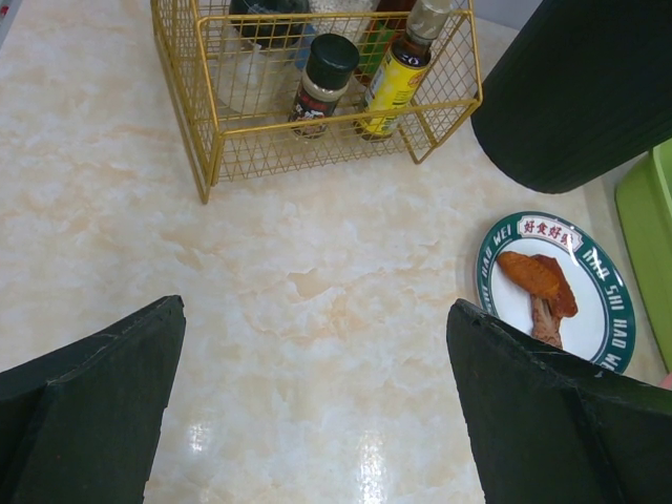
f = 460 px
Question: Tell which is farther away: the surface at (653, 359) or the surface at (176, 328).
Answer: the surface at (653, 359)

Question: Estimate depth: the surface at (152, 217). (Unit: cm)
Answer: about 40.7 centimetres

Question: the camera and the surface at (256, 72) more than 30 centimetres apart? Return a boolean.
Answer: true

